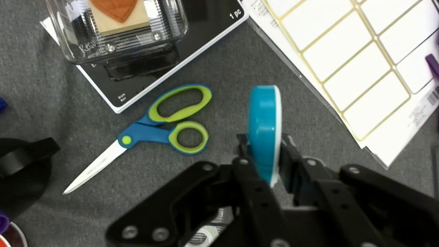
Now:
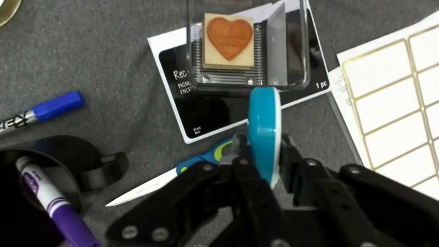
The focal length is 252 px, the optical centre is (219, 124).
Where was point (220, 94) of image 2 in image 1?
[130, 57]
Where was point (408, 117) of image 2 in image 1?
[343, 20]
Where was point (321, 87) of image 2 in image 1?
[236, 17]
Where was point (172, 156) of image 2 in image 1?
[112, 130]
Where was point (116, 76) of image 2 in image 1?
[27, 69]
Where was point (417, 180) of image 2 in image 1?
[373, 81]
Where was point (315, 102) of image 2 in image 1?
[239, 34]
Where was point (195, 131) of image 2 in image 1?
[121, 98]
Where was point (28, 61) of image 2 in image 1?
out of view
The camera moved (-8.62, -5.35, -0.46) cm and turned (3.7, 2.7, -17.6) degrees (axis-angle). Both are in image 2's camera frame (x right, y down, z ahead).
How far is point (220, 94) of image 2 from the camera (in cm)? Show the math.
Match in image 1: (130, 57)
Lens distortion: small
With the camera's turn undone = (130, 57) rotated by (-3.7, -2.7, 17.6) degrees = (140, 48)
Shift in x = 140 − 220 = -80 px
Pixels from centre = 140 − 219 = -79 px
Depth = (focal length × move right − pixels from centre × move ahead) / shift = (252 × (-8.62) − (-79) × (-0.46)) / (-80) = (-2172.24 − 36.34) / (-80) = -2208.58 / (-80) = 27.6 cm
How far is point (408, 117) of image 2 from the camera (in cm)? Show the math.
Match in image 1: (343, 20)
Lens distortion: small
With the camera's turn undone = (343, 20) rotated by (-3.7, -2.7, 17.6) degrees = (348, 79)
Shift in x = 348 − 408 = -60 px
Pixels from centre = 348 − 219 = 129 px
Depth = (focal length × move right − pixels from centre × move ahead) / shift = (252 × (-8.62) − 129 × (-0.46)) / (-60) = (-2172.24 − (-59.34)) / (-60) = -2112.9 / (-60) = 35.2 cm
